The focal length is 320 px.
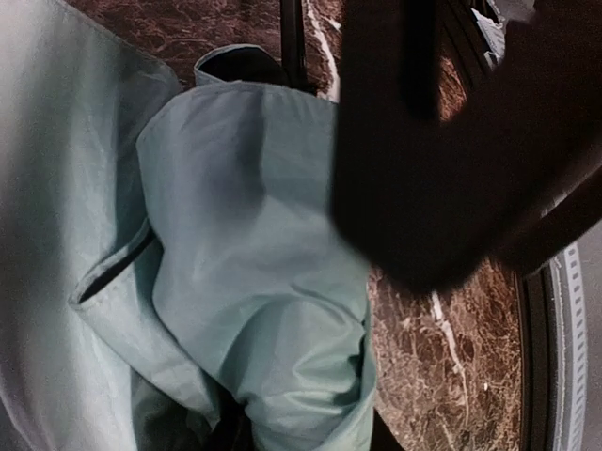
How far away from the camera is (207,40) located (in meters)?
0.138

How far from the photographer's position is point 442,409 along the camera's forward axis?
5.43 inches

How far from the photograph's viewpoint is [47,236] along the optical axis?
9.5 cm

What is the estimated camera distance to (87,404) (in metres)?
0.086

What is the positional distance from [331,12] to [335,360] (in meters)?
0.194

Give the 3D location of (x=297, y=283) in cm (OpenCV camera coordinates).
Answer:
(0.1, 1.3, 7.2)

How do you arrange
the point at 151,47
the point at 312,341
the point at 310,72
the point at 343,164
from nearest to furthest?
the point at 343,164 → the point at 312,341 → the point at 151,47 → the point at 310,72

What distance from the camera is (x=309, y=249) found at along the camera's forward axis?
72 mm

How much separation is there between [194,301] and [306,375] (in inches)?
1.35

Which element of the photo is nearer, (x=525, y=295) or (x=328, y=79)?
(x=328, y=79)

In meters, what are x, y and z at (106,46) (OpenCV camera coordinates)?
(-0.086, -0.083, 0.116)

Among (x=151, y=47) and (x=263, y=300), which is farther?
(x=151, y=47)

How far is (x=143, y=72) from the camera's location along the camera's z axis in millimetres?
121

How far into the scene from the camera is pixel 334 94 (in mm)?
154

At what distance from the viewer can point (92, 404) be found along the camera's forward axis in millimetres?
87

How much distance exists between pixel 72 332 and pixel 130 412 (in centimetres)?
3.5

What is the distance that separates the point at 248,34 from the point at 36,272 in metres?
0.147

